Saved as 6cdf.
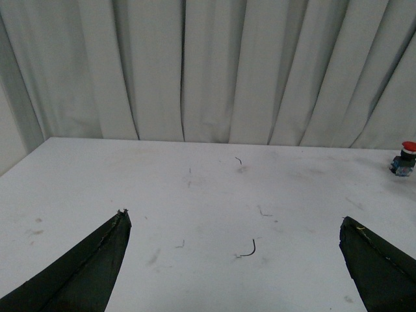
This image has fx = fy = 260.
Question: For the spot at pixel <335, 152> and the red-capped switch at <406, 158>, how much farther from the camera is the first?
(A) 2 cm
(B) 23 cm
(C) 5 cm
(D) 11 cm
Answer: D

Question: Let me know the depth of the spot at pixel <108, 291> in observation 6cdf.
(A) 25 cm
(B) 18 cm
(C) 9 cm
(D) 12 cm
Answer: C

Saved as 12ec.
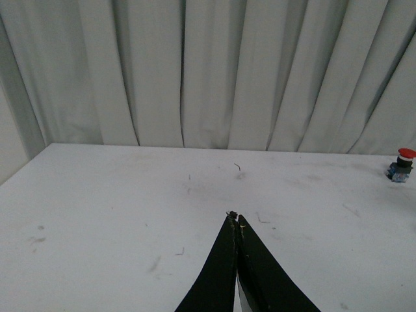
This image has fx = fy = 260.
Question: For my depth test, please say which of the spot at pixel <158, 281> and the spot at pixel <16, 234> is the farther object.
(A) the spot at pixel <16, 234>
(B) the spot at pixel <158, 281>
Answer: A

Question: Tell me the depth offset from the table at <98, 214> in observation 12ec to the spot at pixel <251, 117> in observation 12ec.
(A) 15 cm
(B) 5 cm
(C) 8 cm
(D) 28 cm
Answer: A

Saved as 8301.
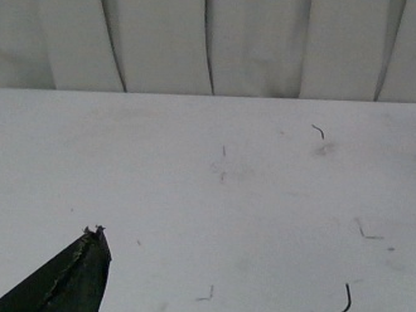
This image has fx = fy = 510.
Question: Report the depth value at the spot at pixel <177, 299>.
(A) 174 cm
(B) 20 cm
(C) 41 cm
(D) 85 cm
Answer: C

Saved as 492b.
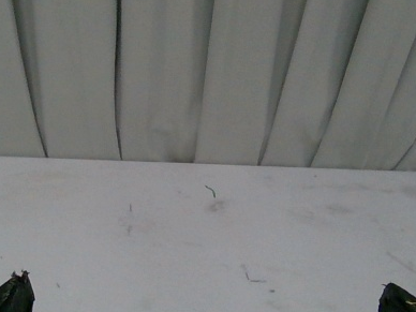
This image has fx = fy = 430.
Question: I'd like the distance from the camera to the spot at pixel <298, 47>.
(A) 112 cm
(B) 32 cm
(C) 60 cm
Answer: C

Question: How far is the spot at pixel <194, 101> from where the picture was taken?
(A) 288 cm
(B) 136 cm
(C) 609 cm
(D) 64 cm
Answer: D

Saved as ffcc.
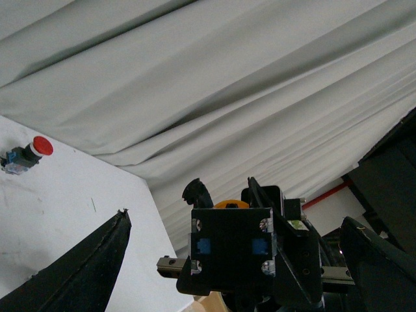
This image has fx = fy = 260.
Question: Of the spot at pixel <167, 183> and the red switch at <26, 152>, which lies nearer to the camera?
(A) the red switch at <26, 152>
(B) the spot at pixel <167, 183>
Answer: A

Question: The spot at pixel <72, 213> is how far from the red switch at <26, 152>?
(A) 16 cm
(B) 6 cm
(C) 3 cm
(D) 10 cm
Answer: A

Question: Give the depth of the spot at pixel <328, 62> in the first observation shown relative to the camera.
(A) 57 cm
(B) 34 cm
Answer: A

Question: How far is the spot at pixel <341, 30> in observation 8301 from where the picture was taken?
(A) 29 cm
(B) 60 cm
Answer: B

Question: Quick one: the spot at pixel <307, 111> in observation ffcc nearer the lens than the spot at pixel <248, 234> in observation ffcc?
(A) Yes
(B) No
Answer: B

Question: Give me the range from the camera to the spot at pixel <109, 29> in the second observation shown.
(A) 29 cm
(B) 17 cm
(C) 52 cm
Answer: C

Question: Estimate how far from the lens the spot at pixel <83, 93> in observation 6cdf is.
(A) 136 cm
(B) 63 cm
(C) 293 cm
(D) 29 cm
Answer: B

